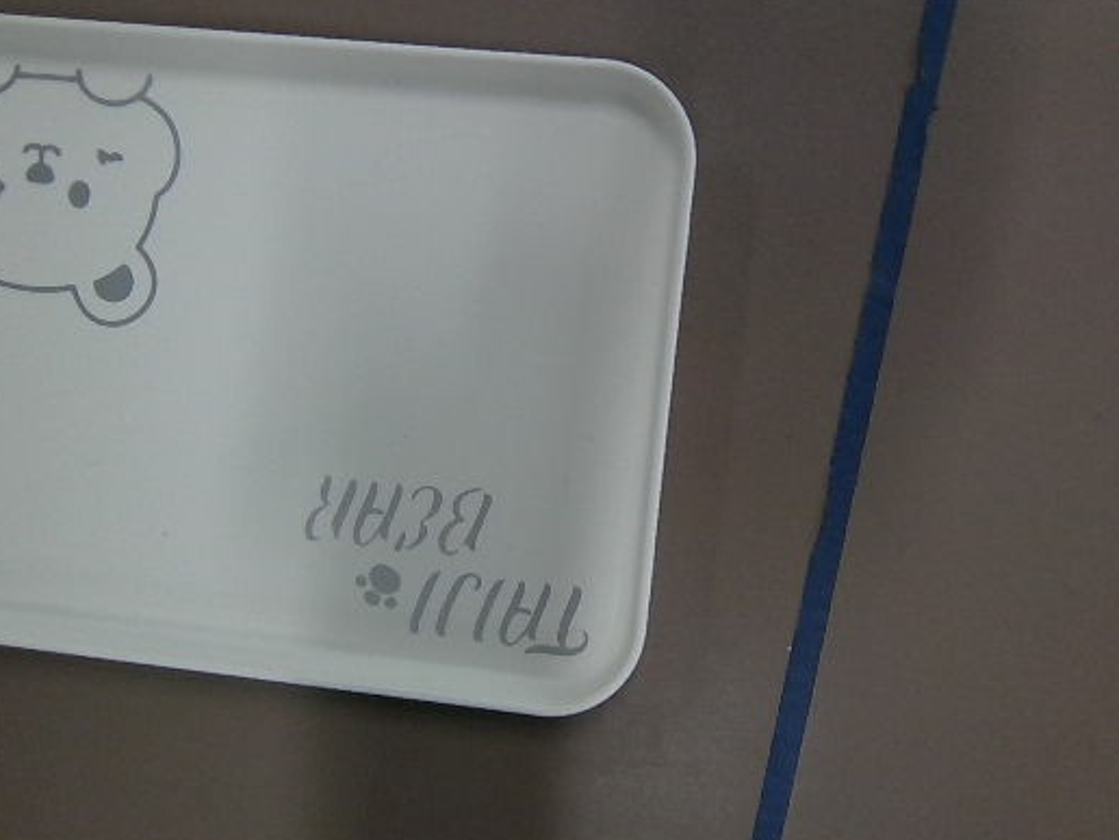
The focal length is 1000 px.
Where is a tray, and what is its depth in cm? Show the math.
Location: (280, 333)
Endpoints: (245, 674), (292, 37)
Size in pixels = sqrt((292 - 245)^2 + (674 - 37)^2) = 639 px
Physical size: about 22.4 cm
Distance from the camera = focal length * physical size / size in pixels = 1000 * 22.4 / 639 = 35.1 cm
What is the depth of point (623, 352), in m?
0.346
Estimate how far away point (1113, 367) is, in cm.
33.5
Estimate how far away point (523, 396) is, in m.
0.350
